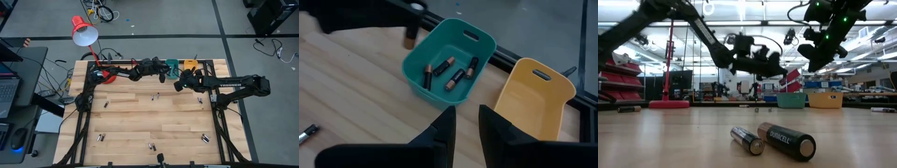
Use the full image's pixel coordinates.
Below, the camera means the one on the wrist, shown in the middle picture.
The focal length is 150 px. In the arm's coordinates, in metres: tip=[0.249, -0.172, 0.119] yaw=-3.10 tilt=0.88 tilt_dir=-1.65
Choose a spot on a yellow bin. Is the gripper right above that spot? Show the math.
Yellow bin: at (535, 93)
Spot straight below the gripper: (444, 141)
Error right in the picture: about 0.174 m
Error up in the picture: about 0.091 m
Picture right, in the arm's axes = (cos(yaw), sin(yaw)) = (cos(-3.10), sin(-3.10)) = (-0.999, -0.042)
Picture up, in the arm's axes = (-sin(yaw), cos(yaw)) = (0.042, -0.999)
Move = error right * picture right + error up * picture up = 0.174 * (-0.999, -0.042) + 0.091 * (0.042, -0.999) = (-0.170, -0.098) m
New position = tip + move = (0.249, -0.172) + (-0.170, -0.098) = (0.079, -0.270) m
Length of the move = sqrt((-0.170)^2 + (-0.098)^2) = 0.196 m
Lined up (within 0.02 m)? 0.196 >= 0.02, so no
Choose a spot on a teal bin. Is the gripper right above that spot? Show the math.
Teal bin: at (457, 52)
Spot straight below the gripper: (444, 141)
Error right in the picture: about 0.022 m
Error up in the picture: about 0.170 m
Picture right, in the arm's axes = (cos(yaw), sin(yaw)) = (cos(-3.10), sin(-3.10)) = (-0.999, -0.042)
Picture up, in the arm's axes = (-sin(yaw), cos(yaw)) = (0.042, -0.999)
Move = error right * picture right + error up * picture up = 0.022 * (-0.999, -0.042) + 0.170 * (0.042, -0.999) = (-0.015, -0.171) m
New position = tip + move = (0.249, -0.172) + (-0.015, -0.171) = (0.234, -0.343) m
Length of the move = sqrt((-0.015)^2 + (-0.171)^2) = 0.172 m
Lined up (within 0.02 m)? 0.172 >= 0.02, so no
